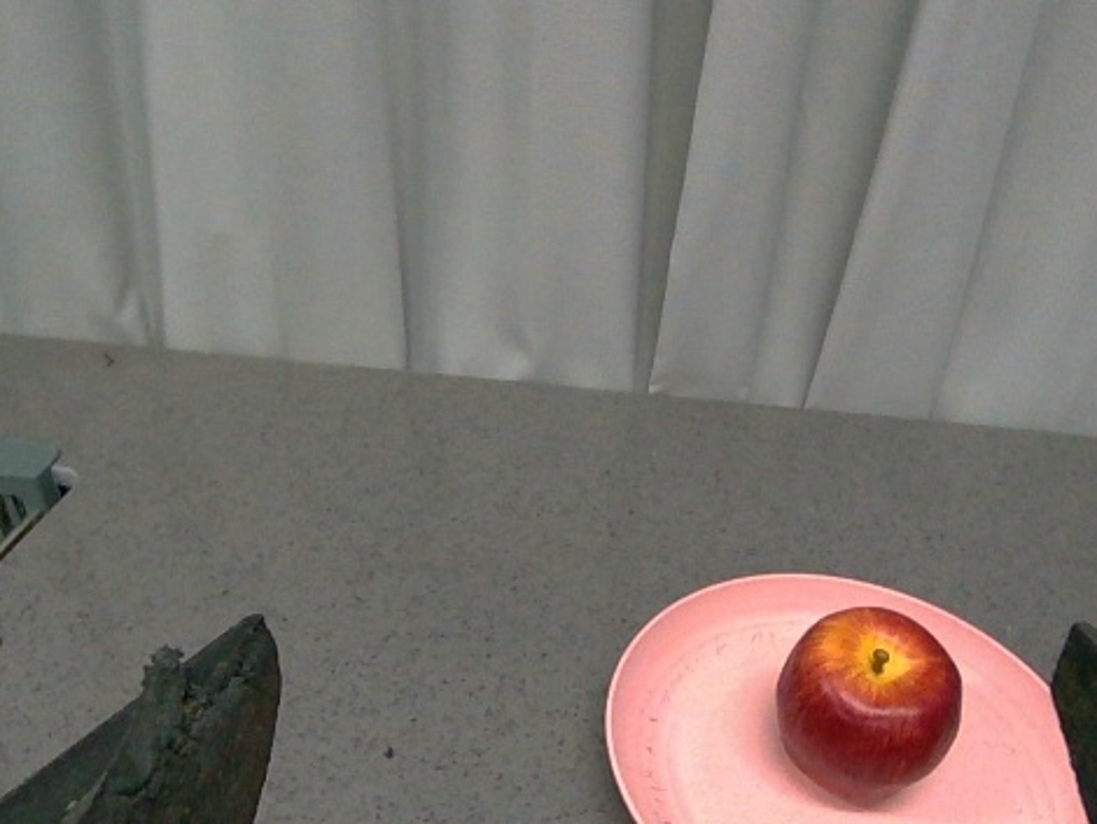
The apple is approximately 8 cm in width.
